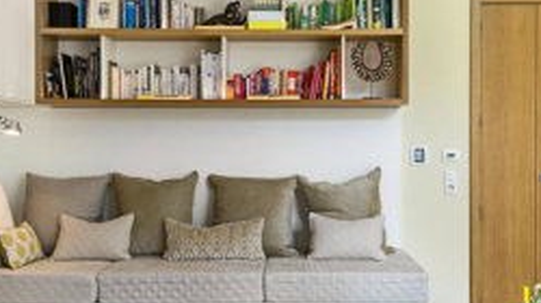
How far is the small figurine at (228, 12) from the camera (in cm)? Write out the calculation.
Edge pixels: (202, 22), (244, 22)
Real span ≈ 26.2 cm
Span in pixels = 244 - 202 = 42 px
Focal length ≈ 700 px
Distance = focal length × real span / span in pixels = 700 × 26.2 / 42 = 436.7 cm
